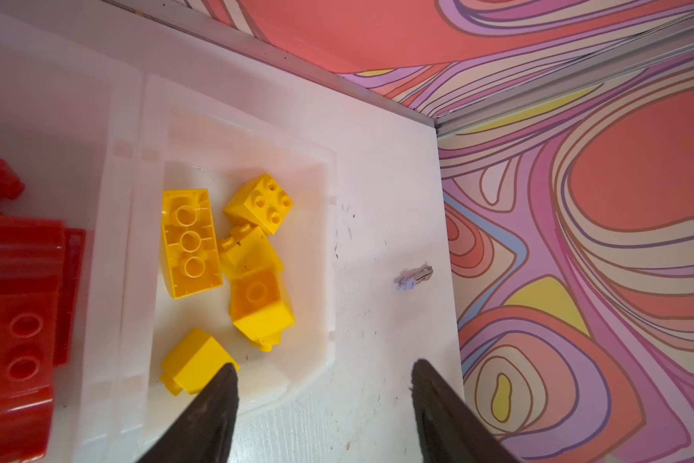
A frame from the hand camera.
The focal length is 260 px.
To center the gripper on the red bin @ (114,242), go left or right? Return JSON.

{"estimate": "left"}

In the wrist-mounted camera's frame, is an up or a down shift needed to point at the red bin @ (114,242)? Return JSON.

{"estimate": "up"}

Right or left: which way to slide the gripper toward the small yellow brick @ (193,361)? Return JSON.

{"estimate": "left"}

